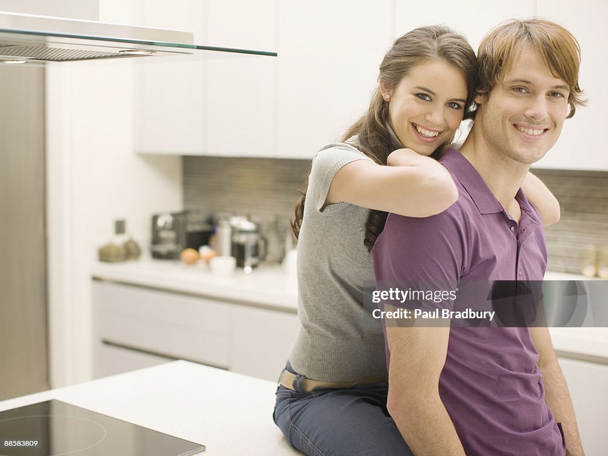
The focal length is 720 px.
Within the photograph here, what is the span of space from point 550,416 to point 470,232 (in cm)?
45

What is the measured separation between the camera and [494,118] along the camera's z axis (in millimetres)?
1357

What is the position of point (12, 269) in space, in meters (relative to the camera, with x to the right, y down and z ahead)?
(-1.35, 0.19, 3.33)

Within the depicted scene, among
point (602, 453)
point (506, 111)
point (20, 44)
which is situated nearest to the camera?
point (20, 44)

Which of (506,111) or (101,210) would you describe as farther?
(101,210)

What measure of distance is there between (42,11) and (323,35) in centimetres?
196

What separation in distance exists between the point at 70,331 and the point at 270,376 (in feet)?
3.66

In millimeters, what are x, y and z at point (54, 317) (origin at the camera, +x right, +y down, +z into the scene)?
(-1205, 431, 3469)

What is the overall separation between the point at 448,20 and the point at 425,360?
1795mm

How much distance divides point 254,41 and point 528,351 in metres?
2.21

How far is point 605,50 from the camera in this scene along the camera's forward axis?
95.2 inches

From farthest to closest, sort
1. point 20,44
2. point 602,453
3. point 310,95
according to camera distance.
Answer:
1. point 310,95
2. point 602,453
3. point 20,44

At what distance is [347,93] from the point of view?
294 centimetres

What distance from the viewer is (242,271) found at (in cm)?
337

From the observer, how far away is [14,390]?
3.37m

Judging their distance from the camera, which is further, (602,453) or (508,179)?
(602,453)

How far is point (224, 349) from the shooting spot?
310 cm

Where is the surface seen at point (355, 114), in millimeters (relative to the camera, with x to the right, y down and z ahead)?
(209, -463, 2938)

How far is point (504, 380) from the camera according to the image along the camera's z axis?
1297mm

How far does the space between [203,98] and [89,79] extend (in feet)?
1.78

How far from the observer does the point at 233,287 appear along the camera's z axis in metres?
3.02

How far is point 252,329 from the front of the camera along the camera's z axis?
299cm

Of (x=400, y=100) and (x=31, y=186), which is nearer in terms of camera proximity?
(x=400, y=100)
